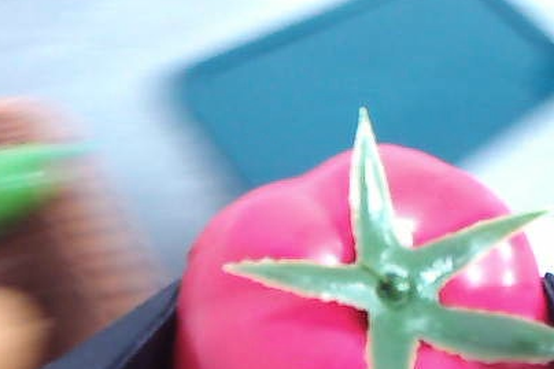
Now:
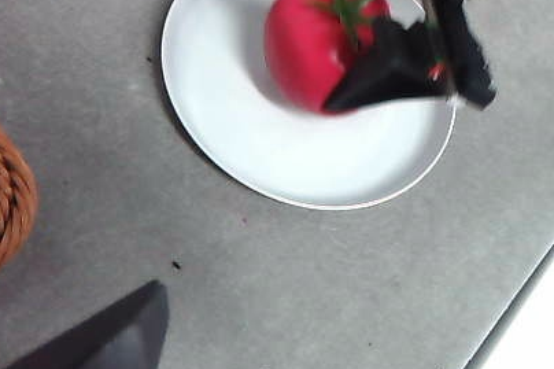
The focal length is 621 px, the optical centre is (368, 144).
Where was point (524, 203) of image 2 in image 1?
out of view
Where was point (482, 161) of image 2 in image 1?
out of view
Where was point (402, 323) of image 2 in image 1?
out of view
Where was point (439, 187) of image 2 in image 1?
out of view
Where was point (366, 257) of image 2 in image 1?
out of view
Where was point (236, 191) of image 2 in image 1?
out of view
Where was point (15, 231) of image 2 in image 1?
out of view
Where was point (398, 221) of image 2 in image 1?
out of view
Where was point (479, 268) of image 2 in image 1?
out of view
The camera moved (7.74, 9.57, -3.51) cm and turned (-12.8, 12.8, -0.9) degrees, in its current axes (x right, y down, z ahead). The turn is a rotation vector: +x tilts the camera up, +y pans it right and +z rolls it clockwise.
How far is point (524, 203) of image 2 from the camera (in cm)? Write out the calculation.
Same point in image 1: out of view, so can't triangulate
Estimated depth ≈ 42.0 cm
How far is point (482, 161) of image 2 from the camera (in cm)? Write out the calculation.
Same point in image 1: out of view, so can't triangulate
Estimated depth ≈ 42.1 cm
